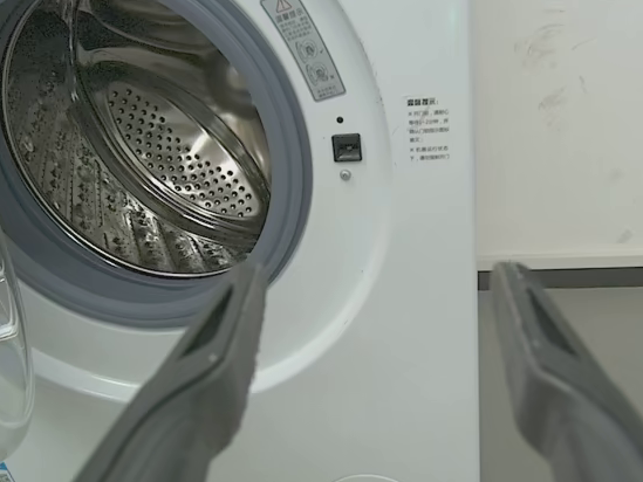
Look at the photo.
The surface at x=90, y=386 sits 61 centimeters from the camera.
A string stretched from the surface at x=634, y=47 to the surface at x=83, y=348 would measure 89 centimeters.
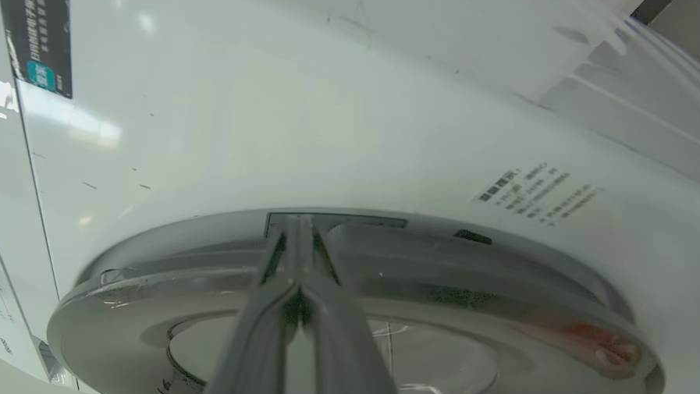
The surface at x=606, y=116 sits 19 centimeters from the camera.
A string stretched from the surface at x=538, y=110 to the surface at x=606, y=116 would measure 5 centimeters.
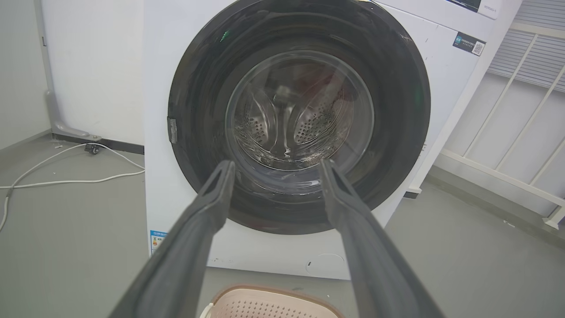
The surface at x=215, y=37 sits 34 centimeters from the camera.
A string stretched from the surface at x=215, y=37 to the surface at x=63, y=57 would measure 98 centimeters.
